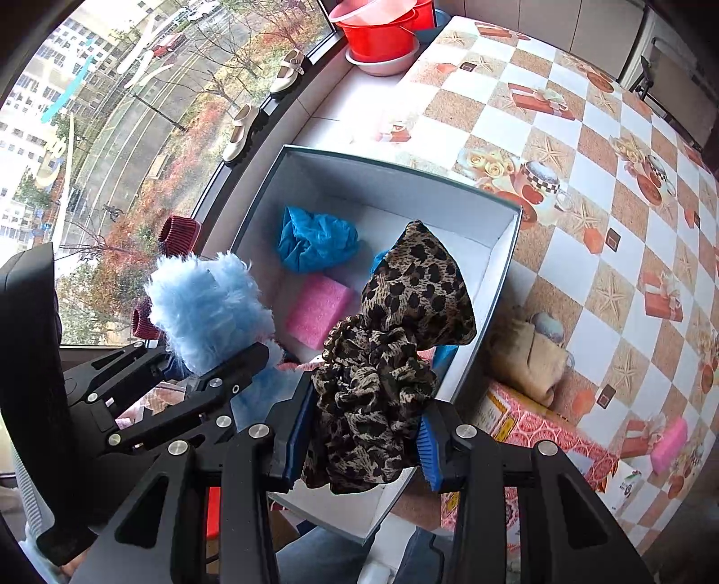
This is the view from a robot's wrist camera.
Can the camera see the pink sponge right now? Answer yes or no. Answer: yes
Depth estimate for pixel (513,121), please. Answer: ~249 millimetres
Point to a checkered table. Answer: (562,135)
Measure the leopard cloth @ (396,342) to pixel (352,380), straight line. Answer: ~23 millimetres
